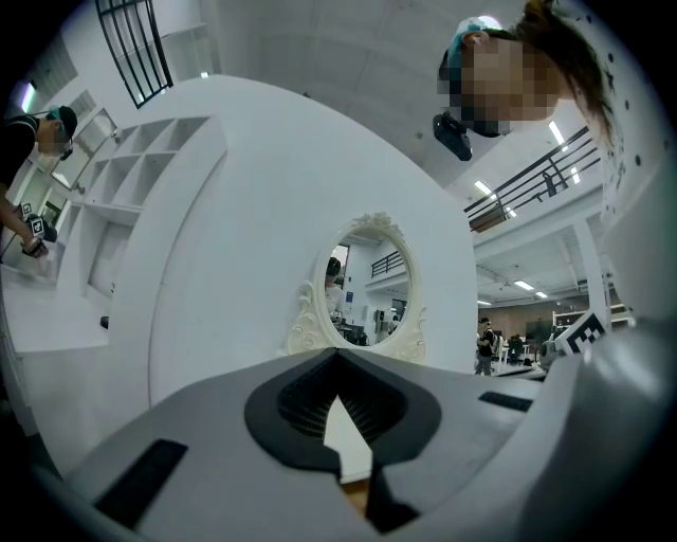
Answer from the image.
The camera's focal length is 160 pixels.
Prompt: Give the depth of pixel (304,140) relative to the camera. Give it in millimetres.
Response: 878

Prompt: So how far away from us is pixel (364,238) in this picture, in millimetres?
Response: 800

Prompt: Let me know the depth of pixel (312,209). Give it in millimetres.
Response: 766

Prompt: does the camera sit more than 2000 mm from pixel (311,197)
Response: No

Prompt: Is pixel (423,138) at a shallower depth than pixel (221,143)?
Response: No

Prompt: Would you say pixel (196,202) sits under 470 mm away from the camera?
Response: No

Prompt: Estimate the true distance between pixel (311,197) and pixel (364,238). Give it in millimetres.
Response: 349

